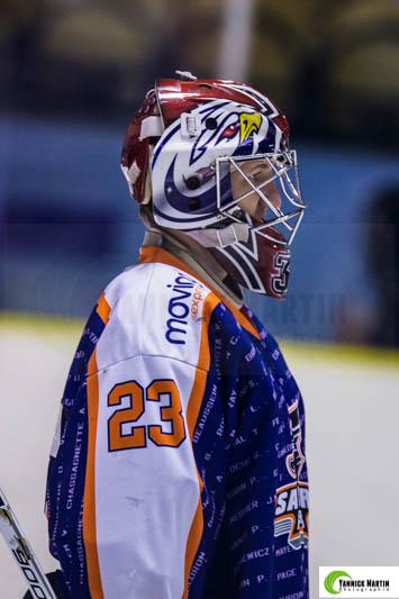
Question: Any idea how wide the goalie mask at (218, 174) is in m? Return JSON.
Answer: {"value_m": 0.22}

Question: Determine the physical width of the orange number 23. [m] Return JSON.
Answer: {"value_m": 0.10}

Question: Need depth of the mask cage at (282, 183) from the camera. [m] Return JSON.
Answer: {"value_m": 2.15}

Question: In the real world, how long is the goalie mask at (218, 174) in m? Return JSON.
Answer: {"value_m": 0.34}

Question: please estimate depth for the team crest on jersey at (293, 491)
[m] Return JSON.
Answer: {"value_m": 2.09}

